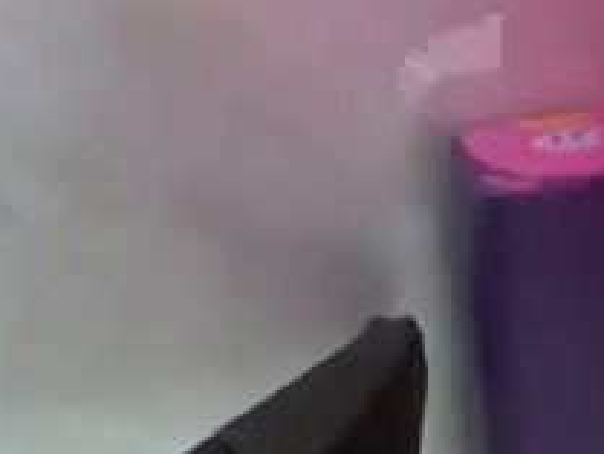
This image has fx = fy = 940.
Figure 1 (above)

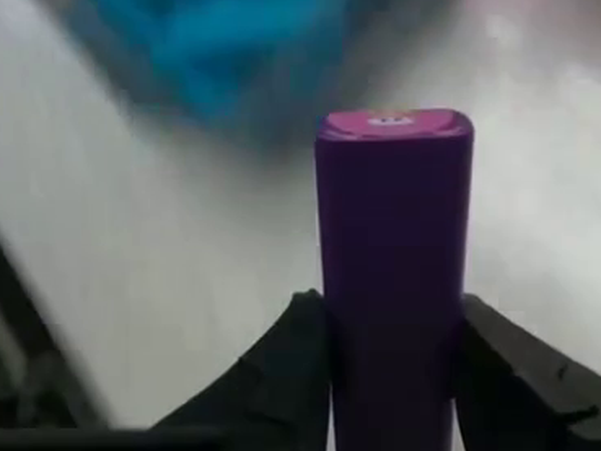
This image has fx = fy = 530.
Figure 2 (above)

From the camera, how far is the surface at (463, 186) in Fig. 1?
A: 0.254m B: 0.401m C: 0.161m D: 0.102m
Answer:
D
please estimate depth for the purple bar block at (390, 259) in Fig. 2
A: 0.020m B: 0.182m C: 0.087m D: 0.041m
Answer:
C
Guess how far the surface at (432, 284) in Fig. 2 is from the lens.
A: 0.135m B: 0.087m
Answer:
B
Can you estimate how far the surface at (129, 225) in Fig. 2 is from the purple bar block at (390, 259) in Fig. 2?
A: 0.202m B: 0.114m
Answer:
A
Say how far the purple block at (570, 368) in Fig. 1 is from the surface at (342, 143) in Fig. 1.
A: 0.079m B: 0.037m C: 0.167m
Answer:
B
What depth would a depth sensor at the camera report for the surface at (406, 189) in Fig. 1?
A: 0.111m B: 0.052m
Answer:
A
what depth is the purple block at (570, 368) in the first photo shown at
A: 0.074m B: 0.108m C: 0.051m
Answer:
B
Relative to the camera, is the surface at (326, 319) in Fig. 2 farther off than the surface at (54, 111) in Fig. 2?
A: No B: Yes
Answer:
A
